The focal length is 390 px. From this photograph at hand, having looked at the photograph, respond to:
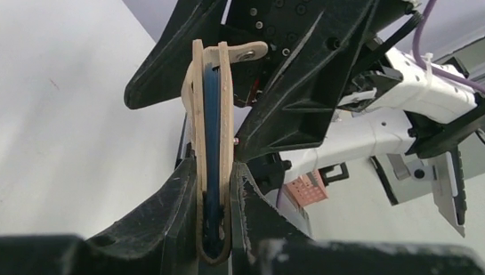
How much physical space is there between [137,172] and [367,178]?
246.5 centimetres

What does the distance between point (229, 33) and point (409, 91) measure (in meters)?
0.242

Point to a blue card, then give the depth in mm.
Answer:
(212, 129), 128 mm

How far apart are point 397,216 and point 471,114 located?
2215 millimetres

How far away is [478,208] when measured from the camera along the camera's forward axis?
2.333 meters

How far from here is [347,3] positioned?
20.8 centimetres

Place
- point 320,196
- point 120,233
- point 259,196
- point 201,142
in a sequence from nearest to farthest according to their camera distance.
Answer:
point 120,233 < point 259,196 < point 201,142 < point 320,196

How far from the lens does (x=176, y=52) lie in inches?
8.77

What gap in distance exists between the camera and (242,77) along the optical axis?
259mm

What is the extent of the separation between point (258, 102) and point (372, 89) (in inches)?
7.56

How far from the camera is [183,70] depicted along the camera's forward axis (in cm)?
23.8

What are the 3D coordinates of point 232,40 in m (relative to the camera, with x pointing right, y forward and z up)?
(-0.007, 0.256, 0.065)

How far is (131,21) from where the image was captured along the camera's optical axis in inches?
26.22

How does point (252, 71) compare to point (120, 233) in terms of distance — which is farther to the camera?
point (252, 71)

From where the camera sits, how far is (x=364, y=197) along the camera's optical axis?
2669mm

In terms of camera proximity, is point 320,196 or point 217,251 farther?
point 320,196

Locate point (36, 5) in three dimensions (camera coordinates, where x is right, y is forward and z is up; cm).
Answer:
(-24.9, 45.2, 16.0)

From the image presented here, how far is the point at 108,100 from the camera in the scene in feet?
1.655
